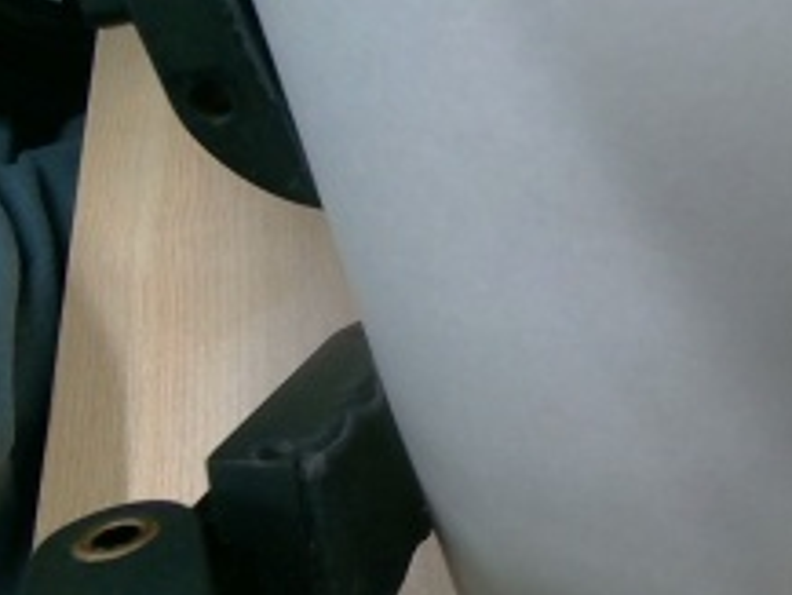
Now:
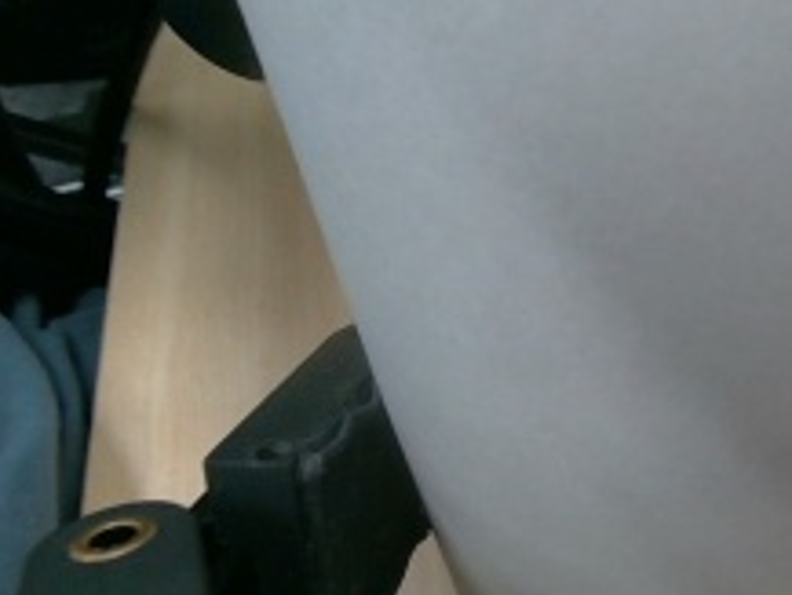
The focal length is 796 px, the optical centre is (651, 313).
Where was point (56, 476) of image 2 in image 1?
[12, 354]
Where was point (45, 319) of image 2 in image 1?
[15, 150]
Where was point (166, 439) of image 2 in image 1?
[150, 313]
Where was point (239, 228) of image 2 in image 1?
hidden
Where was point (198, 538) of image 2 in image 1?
on the gripper
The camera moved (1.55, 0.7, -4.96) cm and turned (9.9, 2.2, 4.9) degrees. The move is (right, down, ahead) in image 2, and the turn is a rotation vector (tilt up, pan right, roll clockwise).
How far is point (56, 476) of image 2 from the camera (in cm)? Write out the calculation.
Match in image 1: (12, 354)
Lens distortion: small
Corrected for the turn = (12, 354) rotated by (-9.9, -2.2, -4.9) degrees = (-49, 558)
Disparity in x = -49 - 56 = -105 px
Pixels from centre = -49 - 651 = -700 px
Depth = (focal length * move right - pixels from centre * move ahead) / disparity = (796 * 1.55 - (-700) * (-4.96)) / (-105) = (1233.8 - 3472) / (-105) = -2238.2 / (-105) = 21.3 cm
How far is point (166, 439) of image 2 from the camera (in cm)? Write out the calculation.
Match in image 1: (150, 313)
Lens distortion: small
Corrected for the turn = (150, 313) rotated by (-9.9, -2.2, -4.9) degrees = (103, 500)
Disparity in x = 103 - 166 = -63 px
Pixels from centre = 103 - 651 = -548 px
Depth = (focal length * move right - pixels from centre * move ahead) / disparity = (796 * 1.55 - (-548) * (-4.96)) / (-63) = (1233.8 - 2718.08) / (-63) = -1484.28 / (-63) = 23.6 cm
